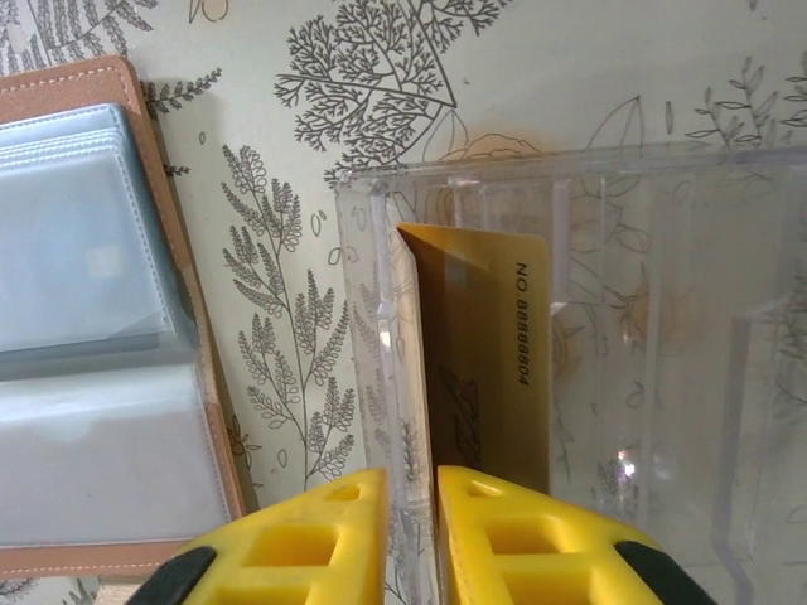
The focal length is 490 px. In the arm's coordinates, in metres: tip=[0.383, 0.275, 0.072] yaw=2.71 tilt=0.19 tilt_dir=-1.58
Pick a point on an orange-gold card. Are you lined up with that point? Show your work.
Orange-gold card: at (486, 353)
Spot straight below the gripper: (425, 370)
Error right in the image ≈ 0.014 m
Error up in the image ≈ 0.022 m
Image right, in the arm's axes = (cos(yaw), sin(yaw)) = (cos(2.71), sin(2.71)) = (-0.908, 0.418)
Image up, in the arm's axes = (-sin(yaw), cos(yaw)) = (-0.418, -0.908)
Move = error right × image right + error up × image up = 0.014 × (-0.908, 0.418) + 0.022 × (-0.418, -0.908) = (-0.022, -0.014) m
New position = tip + move = (0.383, 0.275) + (-0.022, -0.014) = (0.361, 0.261) m
Distance to move = √((-0.022)² + (-0.014)²) = 0.026 m
Lined up (within 0.02 m)? 0.026 ≥ 0.02, so no
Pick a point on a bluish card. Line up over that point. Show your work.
Bluish card: at (95, 246)
Spot straight below the gripper: (425, 370)
Error right in the image ≈ -0.090 m
Error up in the image ≈ 0.040 m
Image right, in the arm's axes = (cos(yaw), sin(yaw)) = (cos(2.71), sin(2.71)) = (-0.908, 0.418)
Image up, in the arm's axes = (-sin(yaw), cos(yaw)) = (-0.418, -0.908)
Move = error right × image right + error up × image up = -0.090 × (-0.908, 0.418) + 0.040 × (-0.418, -0.908) = (0.065, -0.074) m
New position = tip + move = (0.383, 0.275) + (0.065, -0.074) = (0.448, 0.201) m
Distance to move = √(0.065² + (-0.074)²) = 0.098 m
Already lined up (within 0.02 m)? 0.098 ≥ 0.02, so no
